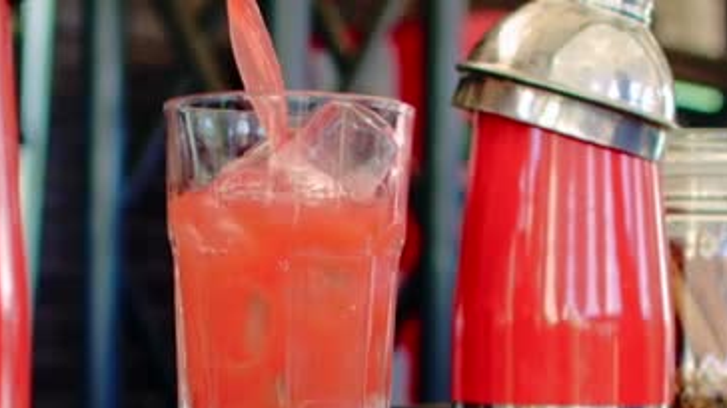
Which is the closer of the two, the spot at (686, 331) or the drinking glass near (286, 277)?
The drinking glass near (286, 277).
Quick check: how far is the drinking glass near (286, 277) from the glass rim near (286, 97)?
6.5 cm.
Does the glass rim near (286, 97) fall at a range of less than 130 cm from the camera?
Yes.
Not the pixel distance, the real one: how far is the spot at (686, 331) from the spot at (212, 147)?
29.0 cm.
What's the camera's distance to the spot at (212, 147)?
86.9 cm.
what depth is the spot at (382, 291) at
90.1 cm.
depth of the spot at (614, 65)
96.7 cm.
